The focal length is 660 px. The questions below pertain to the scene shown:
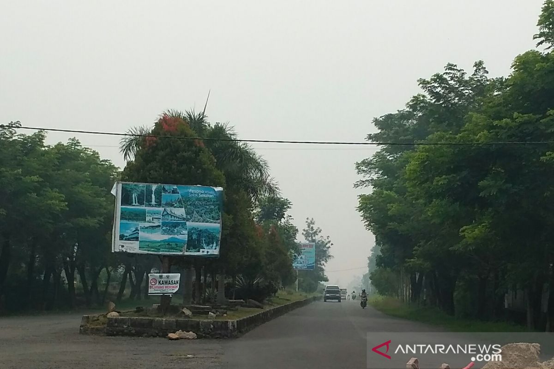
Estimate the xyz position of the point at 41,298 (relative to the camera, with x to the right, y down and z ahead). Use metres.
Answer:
(-15.57, 7.53, 43.47)

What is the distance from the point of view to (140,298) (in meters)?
62.8

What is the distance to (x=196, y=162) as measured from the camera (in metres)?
23.4

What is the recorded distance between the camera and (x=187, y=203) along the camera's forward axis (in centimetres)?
2194

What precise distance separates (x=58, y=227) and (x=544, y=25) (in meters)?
28.7

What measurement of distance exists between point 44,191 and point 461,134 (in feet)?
80.5

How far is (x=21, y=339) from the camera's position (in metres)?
18.4

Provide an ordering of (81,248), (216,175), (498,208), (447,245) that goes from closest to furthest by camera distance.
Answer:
(498,208) → (216,175) → (447,245) → (81,248)

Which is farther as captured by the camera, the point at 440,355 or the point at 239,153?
the point at 239,153

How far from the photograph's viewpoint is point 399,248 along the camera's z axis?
39.2 meters

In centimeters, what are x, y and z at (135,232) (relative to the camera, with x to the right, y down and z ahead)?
(-459, 157, 2139)

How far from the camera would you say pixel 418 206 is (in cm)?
3164

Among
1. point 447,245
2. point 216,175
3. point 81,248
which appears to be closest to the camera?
point 216,175

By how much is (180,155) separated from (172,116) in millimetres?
2514

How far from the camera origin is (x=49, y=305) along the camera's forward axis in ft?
145

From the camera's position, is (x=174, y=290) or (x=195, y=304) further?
(x=195, y=304)

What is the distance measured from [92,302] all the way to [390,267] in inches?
902

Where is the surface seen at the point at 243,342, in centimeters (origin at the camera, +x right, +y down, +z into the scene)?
(-91, 436, 1806)

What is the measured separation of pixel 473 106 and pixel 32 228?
2350cm

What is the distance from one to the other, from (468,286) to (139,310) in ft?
69.7

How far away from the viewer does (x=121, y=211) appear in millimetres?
21359

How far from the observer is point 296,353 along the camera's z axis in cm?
1493

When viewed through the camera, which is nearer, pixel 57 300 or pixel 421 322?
pixel 421 322
